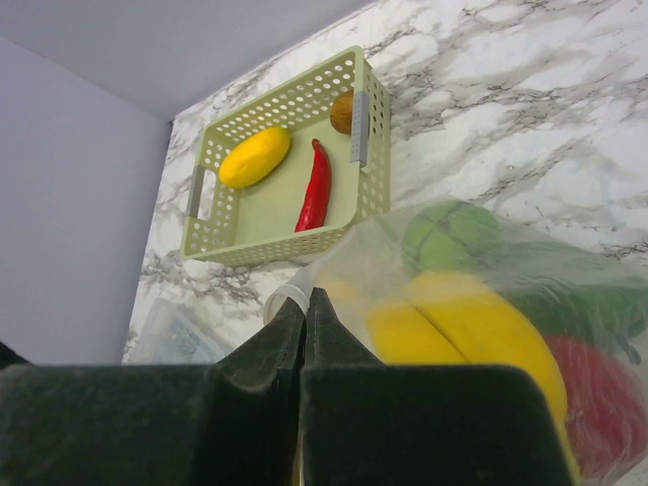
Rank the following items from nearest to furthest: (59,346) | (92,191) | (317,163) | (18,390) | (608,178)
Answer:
(18,390) → (608,178) → (317,163) → (59,346) → (92,191)

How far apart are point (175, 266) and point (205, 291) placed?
0.11 metres

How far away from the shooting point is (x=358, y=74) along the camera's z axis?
1.350ft

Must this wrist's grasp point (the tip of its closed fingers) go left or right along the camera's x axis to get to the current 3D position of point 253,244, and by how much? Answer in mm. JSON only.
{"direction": "left", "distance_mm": 77}

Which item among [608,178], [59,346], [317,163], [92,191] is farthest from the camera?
[92,191]

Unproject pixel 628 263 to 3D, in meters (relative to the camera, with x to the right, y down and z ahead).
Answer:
(0.226, 0.014, 0.294)

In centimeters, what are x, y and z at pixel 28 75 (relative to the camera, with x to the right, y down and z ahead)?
(-54.3, -30.9, 71.6)

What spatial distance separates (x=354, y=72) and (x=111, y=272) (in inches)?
24.47

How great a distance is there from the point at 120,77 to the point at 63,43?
10.5 centimetres

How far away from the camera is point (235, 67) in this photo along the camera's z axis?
0.72m

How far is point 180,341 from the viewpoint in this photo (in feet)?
1.83

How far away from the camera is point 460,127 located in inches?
16.40

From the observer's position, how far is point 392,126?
47.5 cm

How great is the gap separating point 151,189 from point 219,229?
1.238 ft

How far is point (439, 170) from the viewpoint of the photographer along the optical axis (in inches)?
16.44

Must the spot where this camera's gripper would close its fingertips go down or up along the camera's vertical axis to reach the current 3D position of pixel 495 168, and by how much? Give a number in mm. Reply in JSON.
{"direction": "up", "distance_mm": 93}

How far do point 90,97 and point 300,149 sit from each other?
1.712ft

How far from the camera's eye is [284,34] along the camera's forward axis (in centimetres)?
64.0

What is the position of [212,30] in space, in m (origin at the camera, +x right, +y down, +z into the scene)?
(-0.187, -0.350, 0.644)

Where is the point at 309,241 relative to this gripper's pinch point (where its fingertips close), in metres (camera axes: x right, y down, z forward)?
(-0.013, -0.024, 0.285)

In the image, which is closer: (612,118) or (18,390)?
(18,390)

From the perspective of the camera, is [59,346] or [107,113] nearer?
[59,346]

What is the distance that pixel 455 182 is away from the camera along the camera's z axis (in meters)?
0.40

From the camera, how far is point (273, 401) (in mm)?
51

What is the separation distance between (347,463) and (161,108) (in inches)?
38.17

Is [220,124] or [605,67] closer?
[605,67]

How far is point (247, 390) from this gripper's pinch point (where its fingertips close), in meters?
0.11
